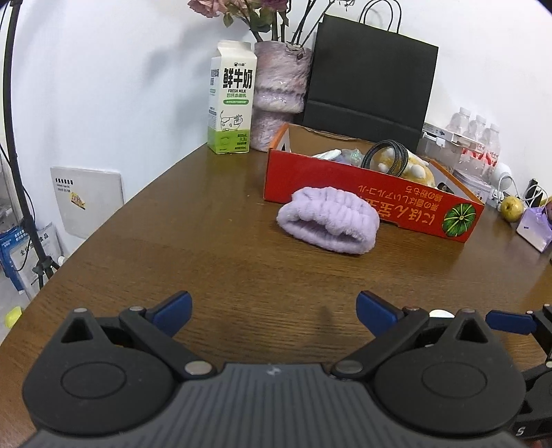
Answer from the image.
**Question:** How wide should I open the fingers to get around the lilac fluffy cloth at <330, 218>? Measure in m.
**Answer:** Looks like 0.061 metres.

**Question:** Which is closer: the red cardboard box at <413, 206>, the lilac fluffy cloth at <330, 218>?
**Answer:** The lilac fluffy cloth is closer.

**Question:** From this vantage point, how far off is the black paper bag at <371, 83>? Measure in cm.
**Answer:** Maybe 42.8 centimetres.

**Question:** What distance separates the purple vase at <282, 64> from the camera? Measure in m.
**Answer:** It's roughly 0.418 metres from the lens.

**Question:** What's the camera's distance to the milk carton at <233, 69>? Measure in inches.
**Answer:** The depth is 15.7 inches.

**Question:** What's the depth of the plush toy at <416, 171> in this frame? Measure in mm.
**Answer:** It's roughly 321 millimetres from the lens.

